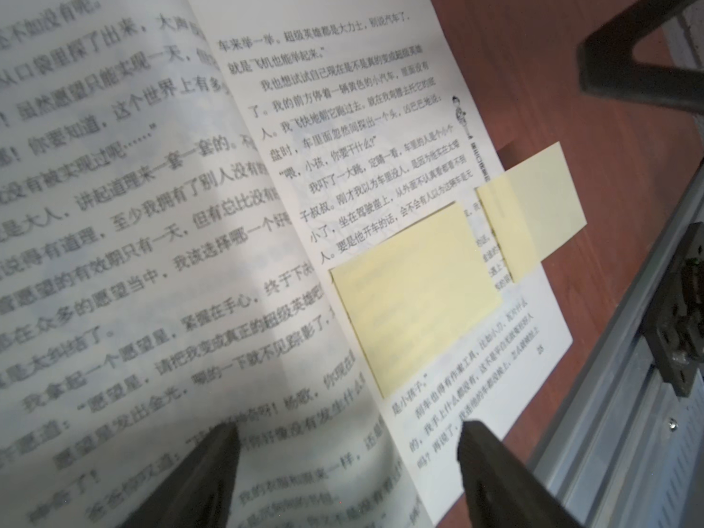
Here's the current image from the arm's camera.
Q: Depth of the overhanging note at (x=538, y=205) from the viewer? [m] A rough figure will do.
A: ~0.21 m
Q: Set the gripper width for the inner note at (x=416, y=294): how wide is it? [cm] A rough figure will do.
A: ~6 cm
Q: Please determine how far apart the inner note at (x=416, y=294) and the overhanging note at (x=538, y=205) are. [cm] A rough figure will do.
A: ~12 cm
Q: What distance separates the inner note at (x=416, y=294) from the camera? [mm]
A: ~147 mm
